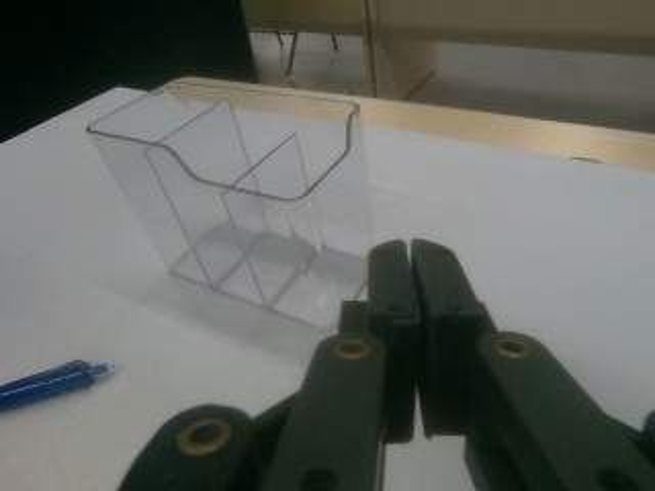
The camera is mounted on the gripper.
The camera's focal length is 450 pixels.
What's the distance to the pen from the camera position (cm)? A rough figure will do. approx. 22 centimeters
What's the distance to the organizer from the camera position (cm)? A rough figure will do. approx. 27 centimeters
Edge to edge, how wide is the organizer (cm)? A rough figure will do. approx. 13 centimeters
